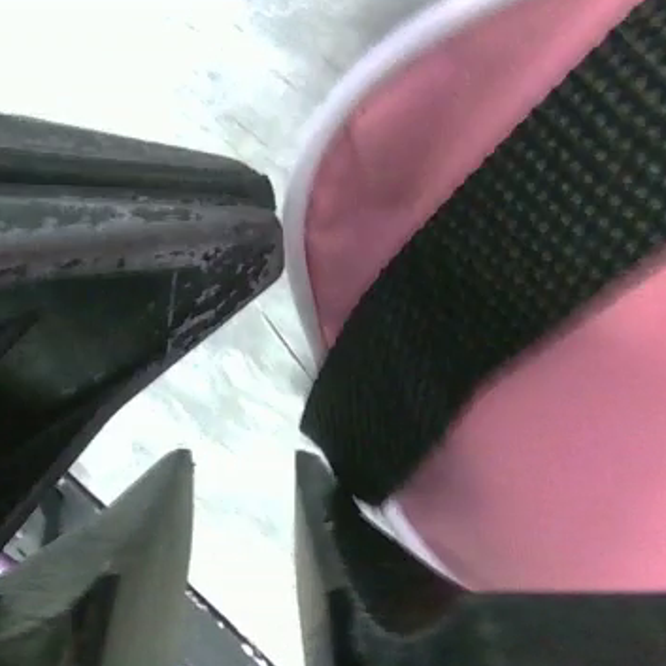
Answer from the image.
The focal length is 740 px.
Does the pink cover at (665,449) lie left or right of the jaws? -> Right.
